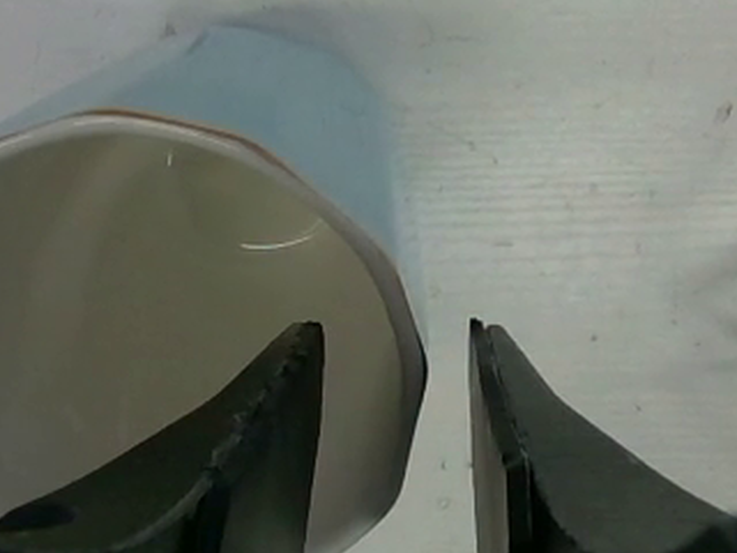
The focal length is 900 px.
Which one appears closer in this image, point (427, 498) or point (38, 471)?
point (38, 471)

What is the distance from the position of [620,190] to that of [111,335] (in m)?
0.132

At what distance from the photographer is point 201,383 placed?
184mm

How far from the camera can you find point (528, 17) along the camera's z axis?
8.44 inches

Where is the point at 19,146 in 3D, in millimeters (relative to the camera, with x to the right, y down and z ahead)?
(-45, -17, 118)

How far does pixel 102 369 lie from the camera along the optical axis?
0.174 metres

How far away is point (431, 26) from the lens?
217 mm

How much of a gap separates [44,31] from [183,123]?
0.413ft

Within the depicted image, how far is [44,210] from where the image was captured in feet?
0.531

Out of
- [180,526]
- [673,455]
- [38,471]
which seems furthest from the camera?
[673,455]

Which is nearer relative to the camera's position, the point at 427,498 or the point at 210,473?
the point at 210,473

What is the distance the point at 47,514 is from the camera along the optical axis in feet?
0.259

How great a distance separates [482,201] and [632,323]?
56mm

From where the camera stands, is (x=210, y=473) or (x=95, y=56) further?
(x=95, y=56)

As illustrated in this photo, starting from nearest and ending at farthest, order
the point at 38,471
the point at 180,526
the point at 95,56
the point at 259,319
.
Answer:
the point at 180,526
the point at 38,471
the point at 259,319
the point at 95,56

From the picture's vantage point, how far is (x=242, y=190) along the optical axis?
22.4 cm

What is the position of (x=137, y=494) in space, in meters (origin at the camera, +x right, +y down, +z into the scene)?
(-0.021, 0.019, 0.083)

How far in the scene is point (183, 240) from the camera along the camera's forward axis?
8.35 inches

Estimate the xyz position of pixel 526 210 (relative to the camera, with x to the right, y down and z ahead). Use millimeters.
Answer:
(42, -17, 236)

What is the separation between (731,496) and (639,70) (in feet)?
0.454

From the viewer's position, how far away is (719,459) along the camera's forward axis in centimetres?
26.6

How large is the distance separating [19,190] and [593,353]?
0.534 ft

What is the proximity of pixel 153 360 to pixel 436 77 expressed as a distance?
0.098m
